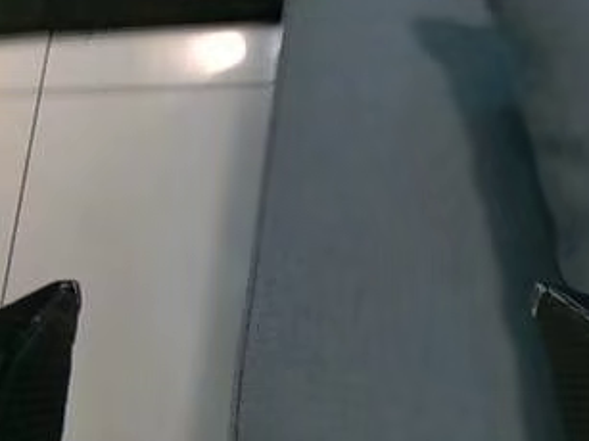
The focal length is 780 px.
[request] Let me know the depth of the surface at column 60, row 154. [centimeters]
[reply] Its depth is about 84.9 cm.
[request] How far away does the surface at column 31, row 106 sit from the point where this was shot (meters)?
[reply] Roughly 0.873 m.
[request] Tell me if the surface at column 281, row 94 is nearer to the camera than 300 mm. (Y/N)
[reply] N
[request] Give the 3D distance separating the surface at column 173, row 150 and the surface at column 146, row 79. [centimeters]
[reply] Best guess: 9.8 cm.
